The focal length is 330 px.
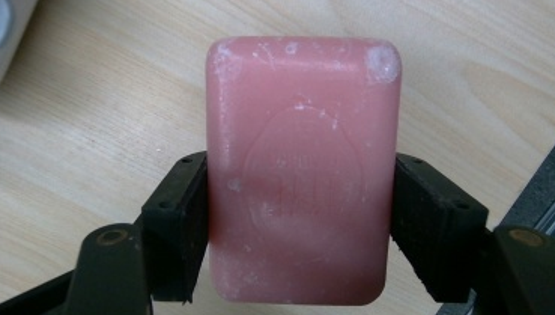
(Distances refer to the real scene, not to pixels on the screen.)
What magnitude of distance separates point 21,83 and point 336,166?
0.521 ft

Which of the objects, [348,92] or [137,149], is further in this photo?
[137,149]

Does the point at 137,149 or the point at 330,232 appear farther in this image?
the point at 137,149

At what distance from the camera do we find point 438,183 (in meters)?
0.08

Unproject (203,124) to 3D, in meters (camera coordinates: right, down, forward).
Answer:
(-0.035, -0.016, 0.155)

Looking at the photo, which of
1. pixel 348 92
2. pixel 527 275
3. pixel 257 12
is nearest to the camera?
pixel 527 275

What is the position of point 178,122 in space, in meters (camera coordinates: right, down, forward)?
(-0.048, -0.017, 0.155)

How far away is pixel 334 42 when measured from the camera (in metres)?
0.08

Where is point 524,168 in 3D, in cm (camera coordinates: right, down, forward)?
(11.7, 0.5, 15.7)

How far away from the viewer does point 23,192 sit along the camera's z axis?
163 mm

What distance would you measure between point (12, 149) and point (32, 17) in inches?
2.56

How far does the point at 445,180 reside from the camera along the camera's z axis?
0.08 meters

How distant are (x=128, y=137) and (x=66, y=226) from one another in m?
0.06

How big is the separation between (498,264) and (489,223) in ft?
0.38

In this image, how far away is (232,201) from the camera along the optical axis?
0.280 feet

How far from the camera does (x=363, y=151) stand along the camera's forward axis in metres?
0.08

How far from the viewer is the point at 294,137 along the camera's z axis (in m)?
0.08

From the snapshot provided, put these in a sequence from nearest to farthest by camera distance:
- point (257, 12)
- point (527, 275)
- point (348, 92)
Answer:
1. point (527, 275)
2. point (348, 92)
3. point (257, 12)

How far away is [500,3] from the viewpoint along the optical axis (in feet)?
0.47

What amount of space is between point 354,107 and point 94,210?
146 mm

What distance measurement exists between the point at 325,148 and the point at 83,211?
5.58 inches

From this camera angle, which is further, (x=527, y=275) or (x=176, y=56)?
(x=176, y=56)

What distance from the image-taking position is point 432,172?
8.6 cm
